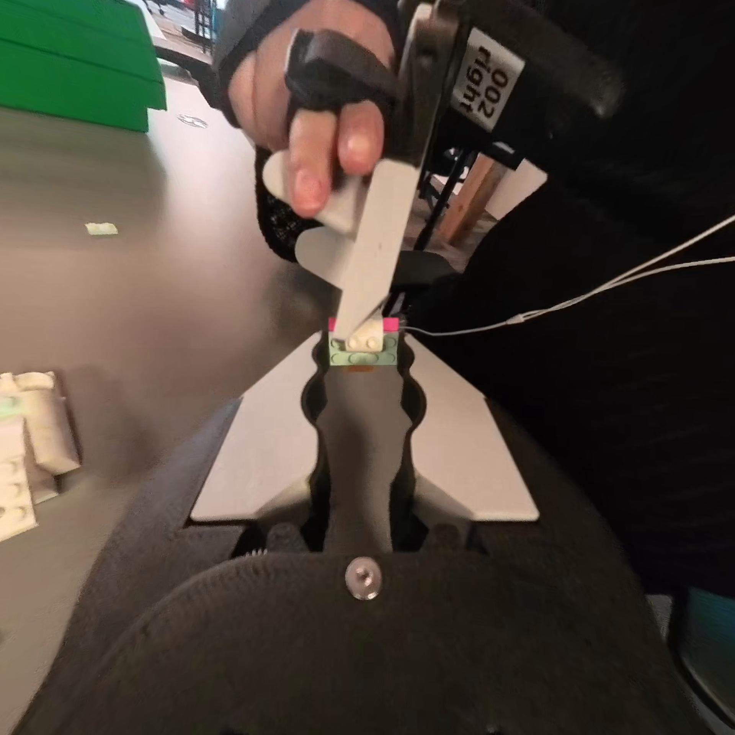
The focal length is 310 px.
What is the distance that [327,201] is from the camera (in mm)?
115

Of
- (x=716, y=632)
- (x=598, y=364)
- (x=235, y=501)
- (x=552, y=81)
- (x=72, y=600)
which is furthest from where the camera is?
(x=716, y=632)

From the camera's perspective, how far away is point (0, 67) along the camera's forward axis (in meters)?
0.258

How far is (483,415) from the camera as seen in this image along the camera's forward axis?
8.9 cm

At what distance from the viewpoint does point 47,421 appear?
122mm

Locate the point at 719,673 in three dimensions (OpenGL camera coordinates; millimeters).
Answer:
(252, -219, -221)

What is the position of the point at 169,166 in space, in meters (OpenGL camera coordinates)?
(-0.203, 0.205, -0.315)

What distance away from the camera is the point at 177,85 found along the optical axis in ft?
1.572

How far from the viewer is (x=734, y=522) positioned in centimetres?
15.1

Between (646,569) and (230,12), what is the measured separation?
0.377m

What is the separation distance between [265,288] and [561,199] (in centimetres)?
22.9

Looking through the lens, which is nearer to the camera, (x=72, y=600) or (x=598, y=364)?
(x=72, y=600)

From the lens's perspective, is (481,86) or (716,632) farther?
(716,632)

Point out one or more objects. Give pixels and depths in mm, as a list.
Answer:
- counter (119, 298): 192 mm
- small green lego assembly (360, 356): 136 mm

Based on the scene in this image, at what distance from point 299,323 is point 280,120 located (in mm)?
122

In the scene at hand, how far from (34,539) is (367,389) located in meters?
0.166

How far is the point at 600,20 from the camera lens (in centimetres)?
17.3

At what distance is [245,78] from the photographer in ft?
0.497
